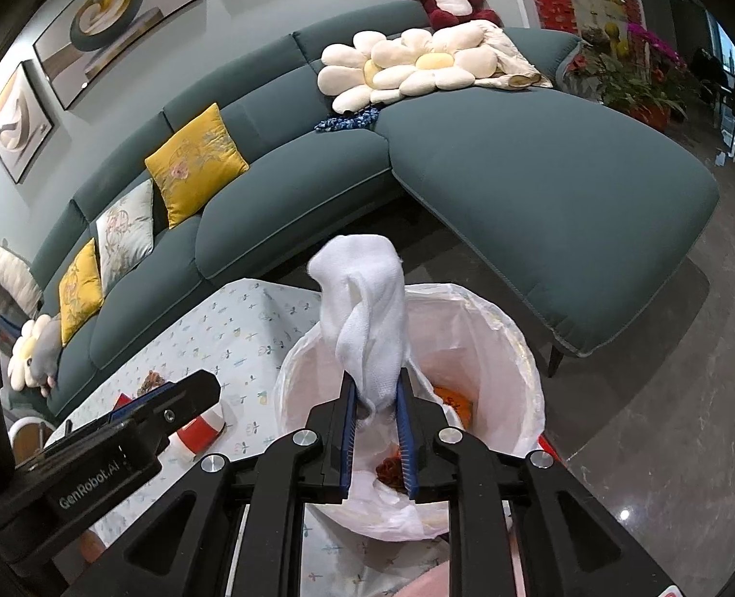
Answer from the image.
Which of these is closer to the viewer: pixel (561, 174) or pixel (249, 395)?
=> pixel (249, 395)
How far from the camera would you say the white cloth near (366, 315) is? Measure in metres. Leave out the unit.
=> 0.107
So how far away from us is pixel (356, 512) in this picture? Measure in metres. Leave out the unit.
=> 0.197
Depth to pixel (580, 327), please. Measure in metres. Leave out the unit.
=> 0.353
